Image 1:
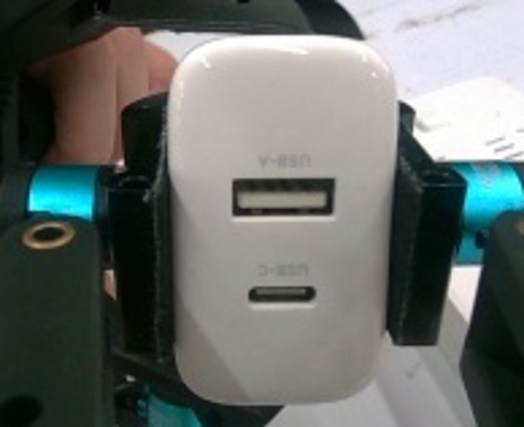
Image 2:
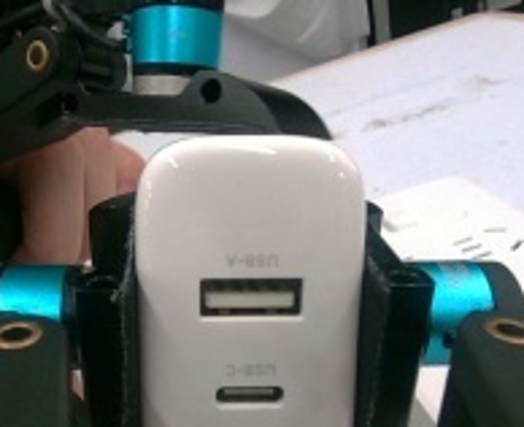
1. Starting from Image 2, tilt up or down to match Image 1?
down
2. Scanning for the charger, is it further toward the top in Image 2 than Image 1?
no
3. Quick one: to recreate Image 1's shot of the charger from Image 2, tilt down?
yes
